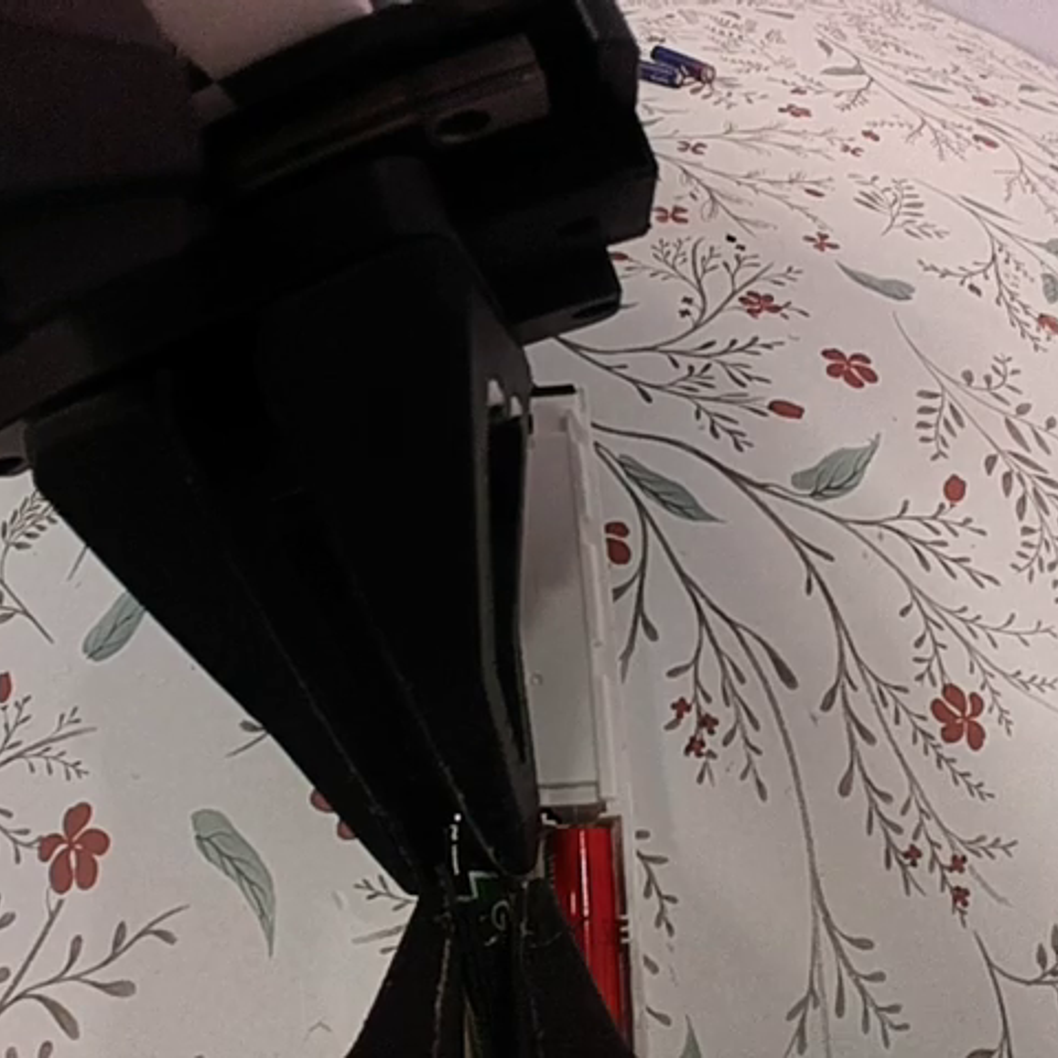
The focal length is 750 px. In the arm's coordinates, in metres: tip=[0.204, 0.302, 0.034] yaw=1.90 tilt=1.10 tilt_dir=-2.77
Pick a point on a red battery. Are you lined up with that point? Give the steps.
Red battery: pixel (585, 869)
Going straight down, the gripper lands at: (486, 908)
Error right in the image: about 0.014 m
Error up in the image: about 0.007 m
Image right, in the arm's axes = (cos(yaw), sin(yaw)) = (cos(1.90), sin(1.90)) = (-0.323, 0.946)
Image up, in the arm's axes = (-sin(yaw), cos(yaw)) = (-0.946, -0.323)
Move = error right * image right + error up * image up = 0.014 * (-0.323, 0.946) + 0.007 * (-0.946, -0.323) = (-0.011, 0.011) m
Target = tip + move = (0.204, 0.302) + (-0.011, 0.011) = (0.193, 0.313) m
Length of the move = sqrt((-0.011)^2 + 0.011^2) = 0.016 m
Lined up (within 0.02 m)? 0.016 < 0.02, so yes
